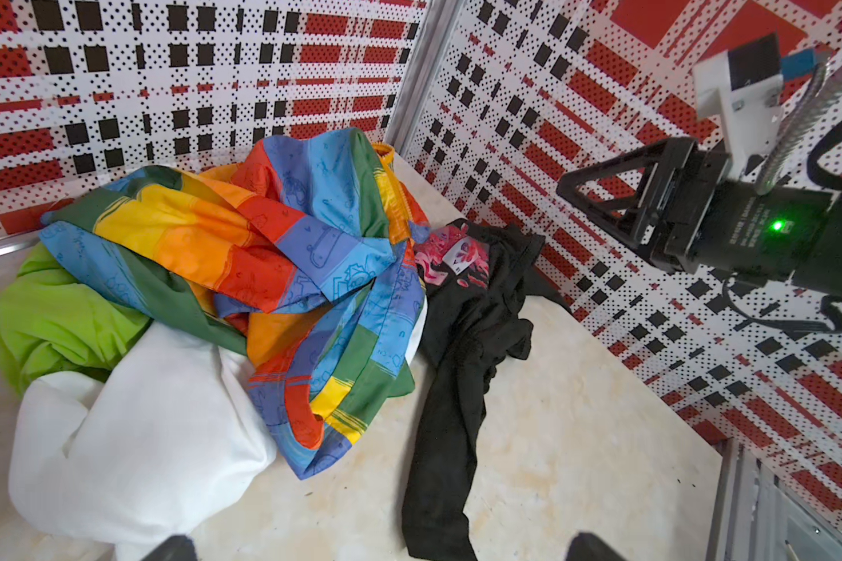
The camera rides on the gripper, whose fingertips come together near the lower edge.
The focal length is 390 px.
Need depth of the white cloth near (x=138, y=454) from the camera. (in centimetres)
around 26.5 cm

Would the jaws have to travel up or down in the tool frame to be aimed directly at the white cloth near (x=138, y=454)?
down

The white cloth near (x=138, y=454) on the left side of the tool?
yes

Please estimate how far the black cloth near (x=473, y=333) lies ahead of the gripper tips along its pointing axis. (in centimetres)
around 34.3 cm

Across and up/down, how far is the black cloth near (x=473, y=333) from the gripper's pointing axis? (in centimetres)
11.4 cm to the right, 11.1 cm down

